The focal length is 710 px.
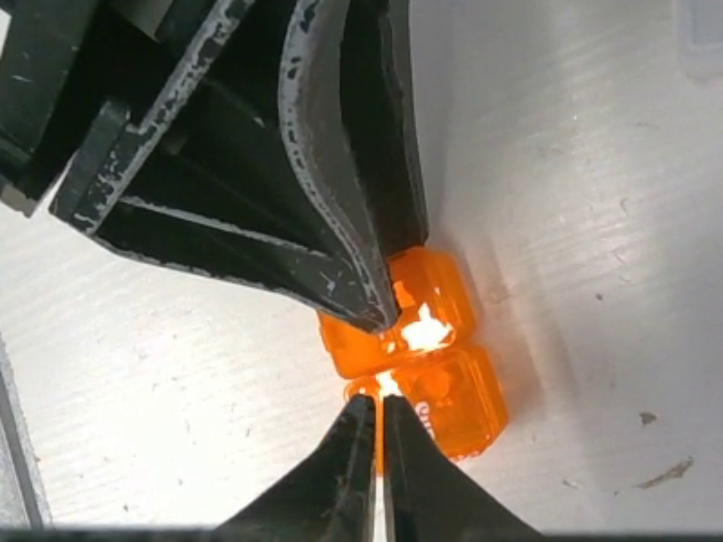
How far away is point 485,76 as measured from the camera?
0.205 meters

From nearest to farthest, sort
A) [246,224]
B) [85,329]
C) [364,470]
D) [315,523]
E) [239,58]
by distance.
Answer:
[315,523]
[364,470]
[239,58]
[246,224]
[85,329]

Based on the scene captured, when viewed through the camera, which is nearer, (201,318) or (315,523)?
(315,523)

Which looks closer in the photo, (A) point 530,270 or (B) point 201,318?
(A) point 530,270

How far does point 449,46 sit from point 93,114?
11.1cm

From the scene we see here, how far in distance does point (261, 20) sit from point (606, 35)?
112mm

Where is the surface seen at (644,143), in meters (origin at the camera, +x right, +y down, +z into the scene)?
(0.075, -0.034, 0.187)

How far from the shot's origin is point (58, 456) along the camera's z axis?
27.7cm

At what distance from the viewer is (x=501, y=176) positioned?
20.3cm

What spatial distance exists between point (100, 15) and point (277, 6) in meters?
0.027

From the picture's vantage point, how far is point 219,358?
24.5cm

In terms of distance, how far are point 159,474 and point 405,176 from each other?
15.2 cm

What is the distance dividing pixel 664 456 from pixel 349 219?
0.365 feet

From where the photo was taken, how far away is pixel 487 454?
206 mm

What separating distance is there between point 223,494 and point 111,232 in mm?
124

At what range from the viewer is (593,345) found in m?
0.193

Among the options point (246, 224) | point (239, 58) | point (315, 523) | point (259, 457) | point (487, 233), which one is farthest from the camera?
point (259, 457)

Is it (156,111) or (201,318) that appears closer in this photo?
(156,111)

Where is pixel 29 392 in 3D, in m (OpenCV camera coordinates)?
(-0.133, 0.049, 0.282)

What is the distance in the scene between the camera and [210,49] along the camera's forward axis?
0.344 feet

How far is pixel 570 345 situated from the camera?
0.196 meters

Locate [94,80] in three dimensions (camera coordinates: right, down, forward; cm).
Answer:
(-4.7, -3.3, 12.8)

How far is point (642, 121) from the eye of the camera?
18.8cm
